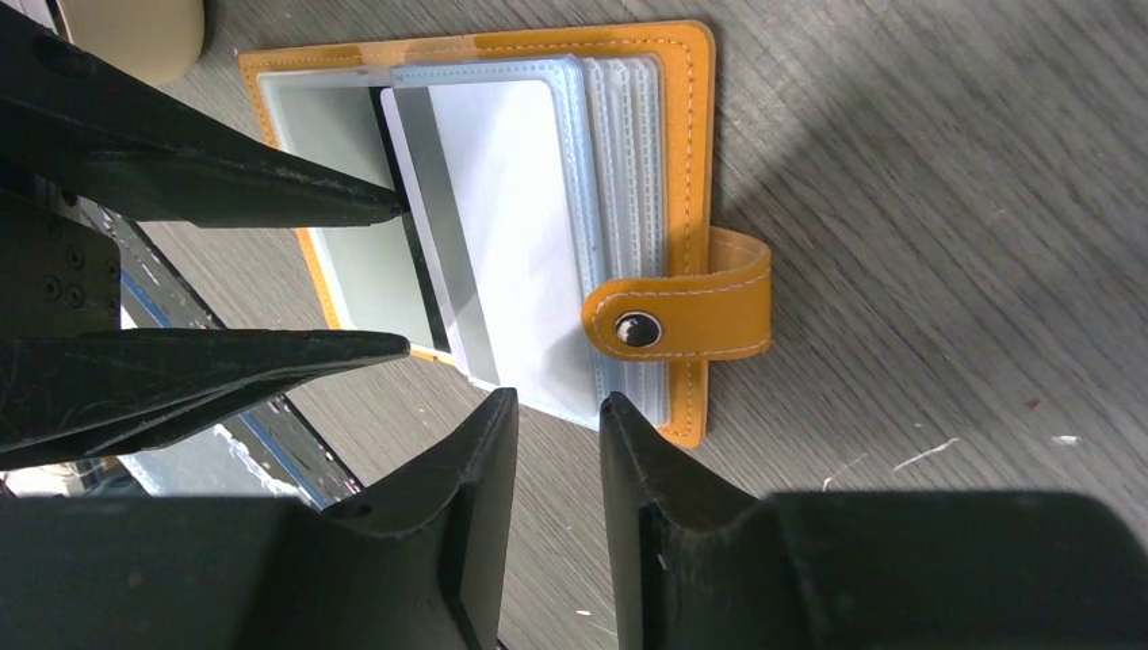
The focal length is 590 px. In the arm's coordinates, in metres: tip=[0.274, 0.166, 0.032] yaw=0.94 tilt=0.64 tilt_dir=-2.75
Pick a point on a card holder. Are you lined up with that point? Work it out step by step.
Card holder: pixel (703, 305)
Going straight down, the gripper lands at: (573, 385)
Gap right in the image ~ 0.034 m
Gap up in the image ~ 0.038 m
Image right, in the arm's axes = (cos(yaw), sin(yaw)) = (cos(0.94), sin(0.94)) = (0.590, 0.808)
Image up, in the arm's axes = (-sin(yaw), cos(yaw)) = (-0.808, 0.590)
Move = gap right * image right + gap up * image up = 0.034 * (0.590, 0.808) + 0.038 * (-0.808, 0.590) = (-0.011, 0.050) m
Goal = tip + move = (0.274, 0.166) + (-0.011, 0.050) = (0.263, 0.216) m
Length of the move = sqrt((-0.011)**2 + 0.050**2) = 0.051 m
Lined up (within 0.02 m)? 0.051 >= 0.02, so no
